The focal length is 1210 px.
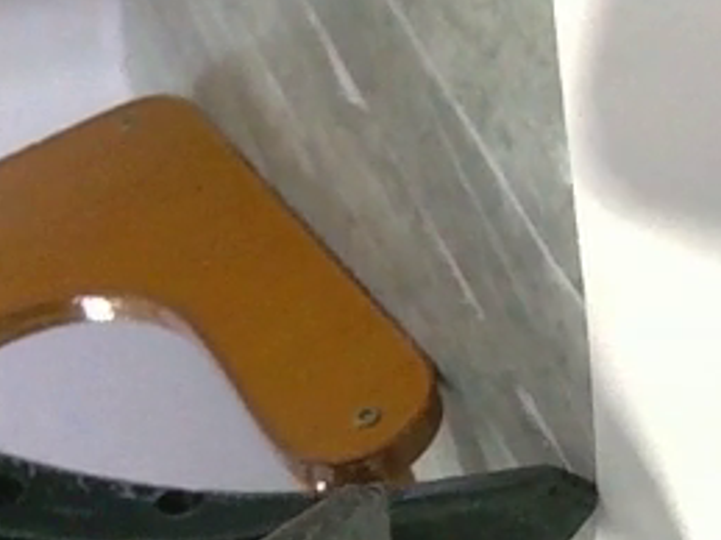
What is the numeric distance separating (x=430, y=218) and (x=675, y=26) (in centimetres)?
11.9

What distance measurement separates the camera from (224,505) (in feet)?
0.803

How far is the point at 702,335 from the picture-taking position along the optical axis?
14.6 cm

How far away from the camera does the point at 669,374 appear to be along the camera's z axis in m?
0.163

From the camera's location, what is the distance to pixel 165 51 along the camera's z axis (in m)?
0.411

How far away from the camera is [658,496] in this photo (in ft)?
0.637

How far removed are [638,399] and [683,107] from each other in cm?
6.7

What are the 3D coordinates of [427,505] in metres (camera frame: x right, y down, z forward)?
(0.013, 0.044, 0.228)

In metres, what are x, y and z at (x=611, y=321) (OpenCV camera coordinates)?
(0.036, 0.007, 0.173)

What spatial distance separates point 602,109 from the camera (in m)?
0.141

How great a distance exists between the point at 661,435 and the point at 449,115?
61 millimetres

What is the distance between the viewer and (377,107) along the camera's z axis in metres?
0.230

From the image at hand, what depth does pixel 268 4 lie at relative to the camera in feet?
0.864

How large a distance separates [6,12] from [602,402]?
0.289 meters

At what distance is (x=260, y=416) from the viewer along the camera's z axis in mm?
302

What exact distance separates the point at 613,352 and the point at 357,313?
137 mm

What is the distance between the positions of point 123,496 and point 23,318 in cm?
12.0

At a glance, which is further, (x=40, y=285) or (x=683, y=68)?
(x=40, y=285)

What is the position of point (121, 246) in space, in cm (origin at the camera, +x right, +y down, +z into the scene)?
(-6.4, -0.6, 36.3)
